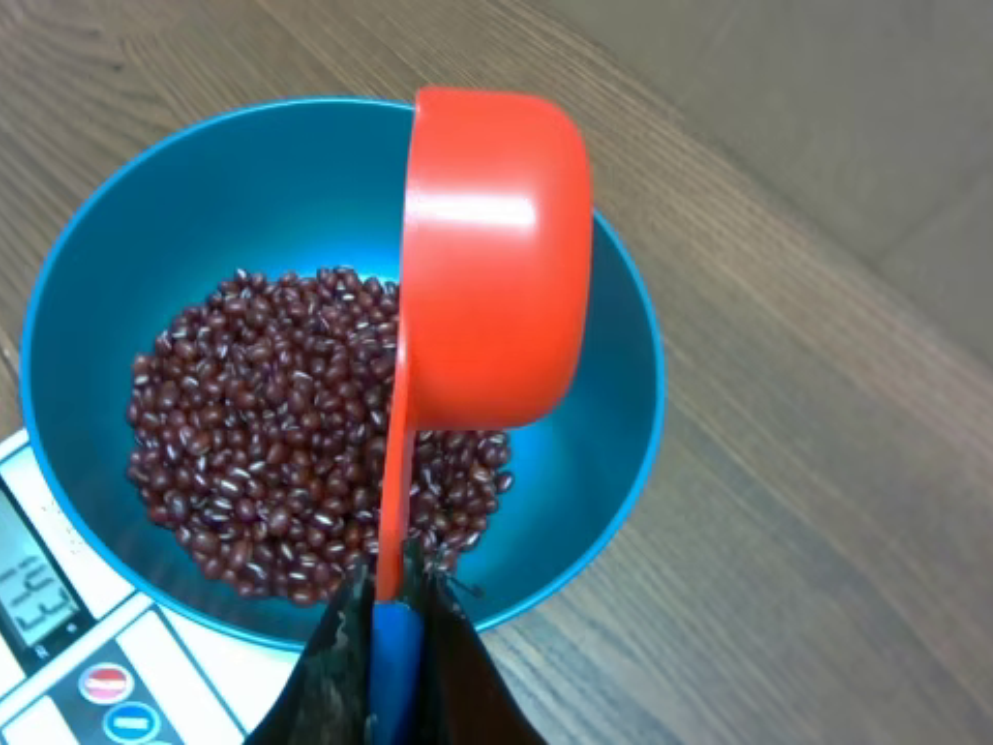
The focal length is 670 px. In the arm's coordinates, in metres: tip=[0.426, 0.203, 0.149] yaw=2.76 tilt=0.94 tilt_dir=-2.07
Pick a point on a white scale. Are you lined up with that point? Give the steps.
White scale: pixel (69, 663)
Going straight down, the gripper lands at: (342, 685)
Error right in the image ≈ -0.086 m
Error up in the image ≈ 0.002 m
Image right, in the arm's axes = (cos(yaw), sin(yaw)) = (cos(2.76), sin(2.76)) = (-0.928, 0.372)
Image up, in the arm's axes = (-sin(yaw), cos(yaw)) = (-0.372, -0.928)
Move = error right · image right + error up · image up = -0.086 · (-0.928, 0.372) + 0.002 · (-0.372, -0.928) = (0.079, -0.034) m
Goal = tip + move = (0.426, 0.203) + (0.079, -0.034) = (0.505, 0.169) m
Length of the move = √(0.079² + (-0.034)²) = 0.086 m
Lined up (within 0.02 m)? 0.086 ≥ 0.02, so no
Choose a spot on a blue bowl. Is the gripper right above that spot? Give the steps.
Blue bowl: pixel (261, 193)
Going straight down, the gripper lands at: (342, 685)
Error right in the image ≈ -0.042 m
Error up in the image ≈ 0.148 m
Image right, in the arm's axes = (cos(yaw), sin(yaw)) = (cos(2.76), sin(2.76)) = (-0.928, 0.372)
Image up, in the arm's axes = (-sin(yaw), cos(yaw)) = (-0.372, -0.928)
Move = error right · image right + error up · image up = -0.042 · (-0.928, 0.372) + 0.148 · (-0.372, -0.928) = (-0.016, -0.153) m
Goal = tip + move = (0.426, 0.203) + (-0.016, -0.153) = (0.410, 0.050) m
Length of the move = √((-0.016)² + (-0.153)²) = 0.154 m
Lined up (within 0.02 m)? 0.154 ≥ 0.02, so no
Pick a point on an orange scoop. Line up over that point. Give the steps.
Orange scoop: pixel (495, 230)
Going straight down, the gripper lands at: (342, 685)
Error right in the image ≈ 0.008 m
Error up in the image ≈ 0.051 m
Image right, in the arm's axes = (cos(yaw), sin(yaw)) = (cos(2.76), sin(2.76)) = (-0.928, 0.372)
Image up, in the arm's axes = (-sin(yaw), cos(yaw)) = (-0.372, -0.928)
Move = error right · image right + error up · image up = 0.008 · (-0.928, 0.372) + 0.051 · (-0.372, -0.928) = (-0.026, -0.044) m
Goal = tip + move = (0.426, 0.203) + (-0.026, -0.044) = (0.400, 0.159) m
Length of the move = √((-0.026)² + (-0.044)²) = 0.051 m
Lined up already (within 0.02 m)? 0.051 ≥ 0.02, so no
